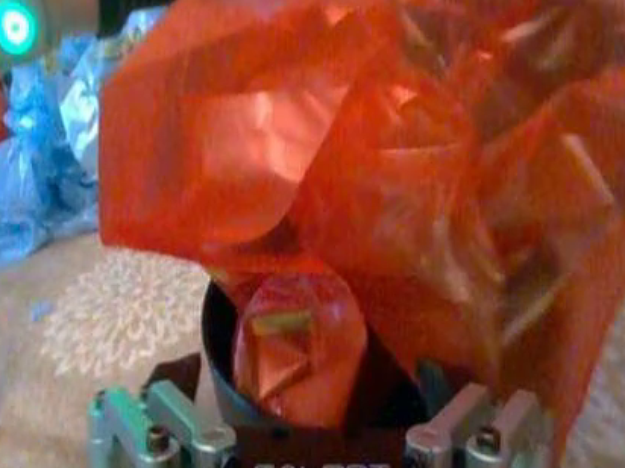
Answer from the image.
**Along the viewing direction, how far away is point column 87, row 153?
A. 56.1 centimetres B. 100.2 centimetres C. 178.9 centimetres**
B

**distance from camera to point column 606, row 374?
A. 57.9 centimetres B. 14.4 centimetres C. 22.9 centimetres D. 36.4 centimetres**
A

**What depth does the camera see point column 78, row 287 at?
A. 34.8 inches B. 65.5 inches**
A

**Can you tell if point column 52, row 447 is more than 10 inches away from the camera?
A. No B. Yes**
B

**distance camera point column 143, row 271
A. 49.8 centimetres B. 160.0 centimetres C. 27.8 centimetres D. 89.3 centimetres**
D

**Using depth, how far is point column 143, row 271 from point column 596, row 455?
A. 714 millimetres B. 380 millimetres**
A

